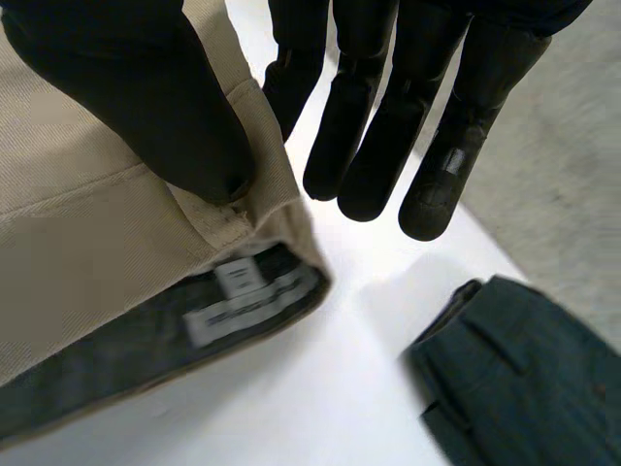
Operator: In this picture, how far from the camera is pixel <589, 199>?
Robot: 518 millimetres
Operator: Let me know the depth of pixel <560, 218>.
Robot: 543 millimetres
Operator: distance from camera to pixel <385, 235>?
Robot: 371 millimetres
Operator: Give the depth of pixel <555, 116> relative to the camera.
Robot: 513 millimetres
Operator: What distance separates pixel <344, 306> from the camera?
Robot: 267 millimetres
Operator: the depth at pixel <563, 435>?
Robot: 217 millimetres
